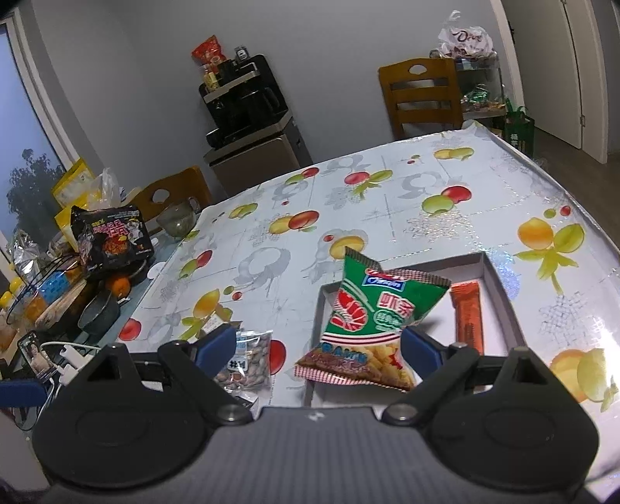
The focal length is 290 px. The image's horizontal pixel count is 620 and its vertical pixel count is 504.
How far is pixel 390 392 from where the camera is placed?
239 millimetres

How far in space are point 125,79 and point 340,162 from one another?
1.397 meters

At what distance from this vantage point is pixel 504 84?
3.676 feet

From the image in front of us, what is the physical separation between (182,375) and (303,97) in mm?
1557

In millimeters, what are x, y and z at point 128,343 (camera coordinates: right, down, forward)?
(-363, 161, 452)

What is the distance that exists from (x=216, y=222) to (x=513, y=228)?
650 millimetres

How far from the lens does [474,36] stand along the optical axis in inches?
33.99

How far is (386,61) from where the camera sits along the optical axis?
117.3 centimetres

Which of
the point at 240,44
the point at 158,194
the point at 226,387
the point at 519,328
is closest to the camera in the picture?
the point at 519,328

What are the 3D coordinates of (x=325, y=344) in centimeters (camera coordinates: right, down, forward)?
(0.7, 6.9, 22.8)

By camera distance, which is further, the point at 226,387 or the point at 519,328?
the point at 226,387

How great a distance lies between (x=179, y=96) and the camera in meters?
1.345

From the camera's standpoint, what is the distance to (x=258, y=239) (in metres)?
0.542

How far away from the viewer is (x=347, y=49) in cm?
115.6

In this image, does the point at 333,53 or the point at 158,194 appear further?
the point at 333,53

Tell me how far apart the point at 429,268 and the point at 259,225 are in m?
0.379

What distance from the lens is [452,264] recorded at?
0.291m

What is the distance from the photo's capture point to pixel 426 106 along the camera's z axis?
126.6cm

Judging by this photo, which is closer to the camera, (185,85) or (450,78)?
(450,78)

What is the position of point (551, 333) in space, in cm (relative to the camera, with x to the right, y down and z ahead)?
(23.0, 7.2, 20.5)

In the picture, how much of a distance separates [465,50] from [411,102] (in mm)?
415

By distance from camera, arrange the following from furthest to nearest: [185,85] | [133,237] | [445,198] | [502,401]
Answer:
1. [185,85]
2. [133,237]
3. [445,198]
4. [502,401]

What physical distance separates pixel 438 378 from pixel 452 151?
59.2cm
